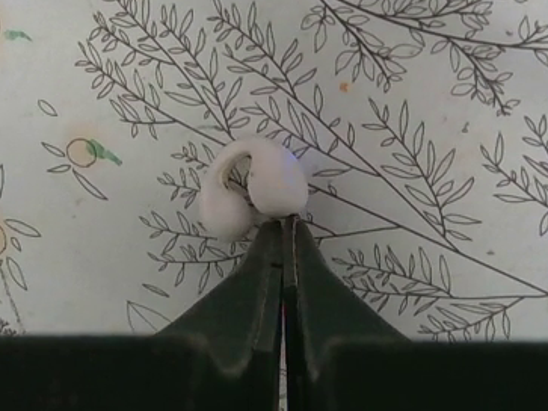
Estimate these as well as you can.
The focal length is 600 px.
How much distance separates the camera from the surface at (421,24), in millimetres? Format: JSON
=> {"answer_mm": 131}
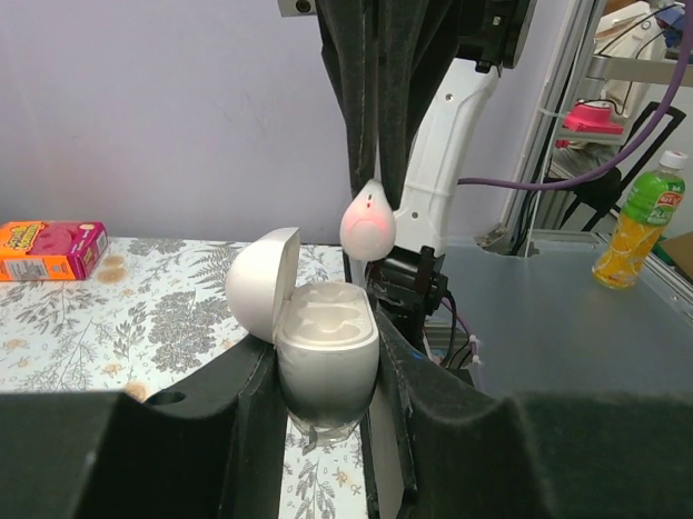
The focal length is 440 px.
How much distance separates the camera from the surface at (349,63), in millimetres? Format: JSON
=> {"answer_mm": 120}
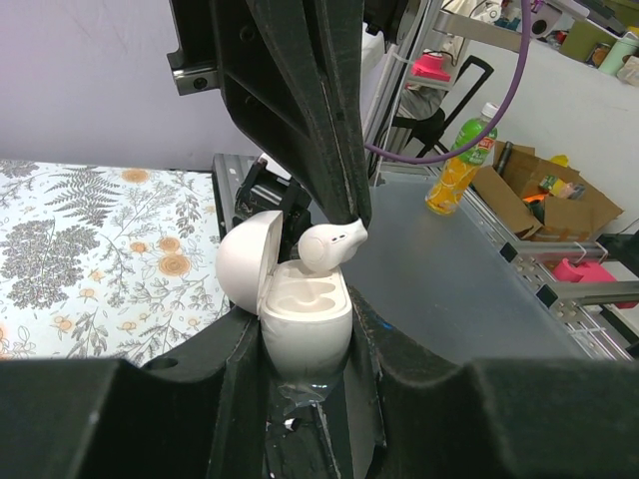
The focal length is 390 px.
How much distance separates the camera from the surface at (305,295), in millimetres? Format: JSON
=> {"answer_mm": 106}
